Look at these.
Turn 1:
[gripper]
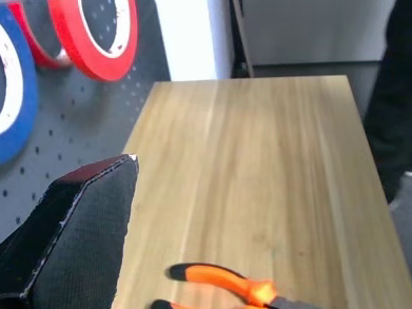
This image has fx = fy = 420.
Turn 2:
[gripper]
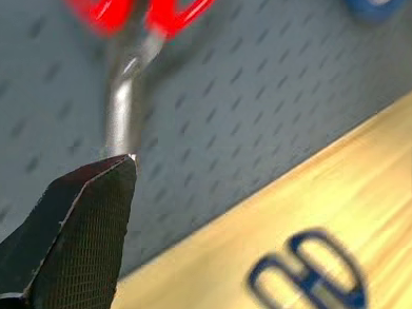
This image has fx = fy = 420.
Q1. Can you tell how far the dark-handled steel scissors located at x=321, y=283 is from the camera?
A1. It's roughly 0.299 m from the lens.

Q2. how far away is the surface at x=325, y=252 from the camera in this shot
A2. Close to 0.320 m.

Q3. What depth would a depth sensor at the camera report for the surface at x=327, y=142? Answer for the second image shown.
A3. The depth is 0.416 m.

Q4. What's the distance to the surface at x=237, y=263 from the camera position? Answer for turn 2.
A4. Depth: 0.320 m.

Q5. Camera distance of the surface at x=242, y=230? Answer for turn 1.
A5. The camera is 0.369 m from the surface at x=242, y=230.

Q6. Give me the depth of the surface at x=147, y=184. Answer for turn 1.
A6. About 0.436 m from the camera.

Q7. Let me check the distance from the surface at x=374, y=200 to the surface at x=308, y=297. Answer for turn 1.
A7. Looks like 0.126 m.

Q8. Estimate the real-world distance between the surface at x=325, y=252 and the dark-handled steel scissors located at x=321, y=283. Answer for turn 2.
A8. My estimate is 0.028 m.

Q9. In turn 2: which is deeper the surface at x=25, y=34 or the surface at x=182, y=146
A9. The surface at x=182, y=146, I'd say.

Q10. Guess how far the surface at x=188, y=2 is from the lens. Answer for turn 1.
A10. I'd say 0.683 m.

